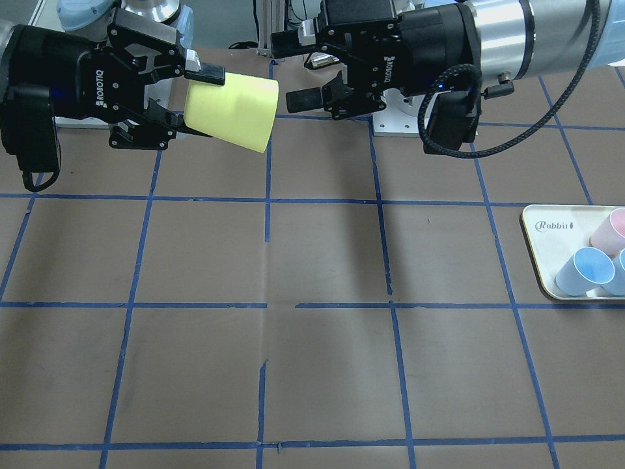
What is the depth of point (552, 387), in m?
0.803
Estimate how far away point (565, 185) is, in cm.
103.3
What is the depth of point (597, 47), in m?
0.389
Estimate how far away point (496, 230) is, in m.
0.957
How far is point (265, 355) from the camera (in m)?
0.803
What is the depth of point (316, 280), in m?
0.883
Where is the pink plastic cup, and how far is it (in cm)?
(623, 228), 92.0 cm
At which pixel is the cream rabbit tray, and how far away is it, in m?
(554, 233), 0.954 m
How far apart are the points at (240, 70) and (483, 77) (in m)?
0.874
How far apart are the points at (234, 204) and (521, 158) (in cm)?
67.1
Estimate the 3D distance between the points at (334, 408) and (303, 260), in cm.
28.4
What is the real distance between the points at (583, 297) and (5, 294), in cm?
109.2
